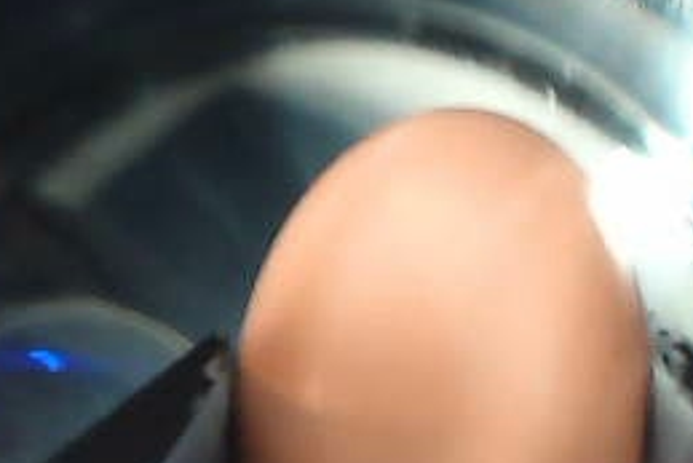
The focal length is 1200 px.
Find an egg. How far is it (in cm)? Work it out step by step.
Position in the image: (442, 357)
Edges: (240, 385), (645, 413)
Span in pixels = √((645 - 240)² + (413 - 385)²) = 406 px
Real span ≈ 4.1 cm
Distance = focal length · real span / span in pixels = 1200 · 4.1 / 406 = 12.1 cm
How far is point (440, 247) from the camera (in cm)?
11.7
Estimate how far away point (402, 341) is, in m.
0.113
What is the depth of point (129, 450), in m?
0.100
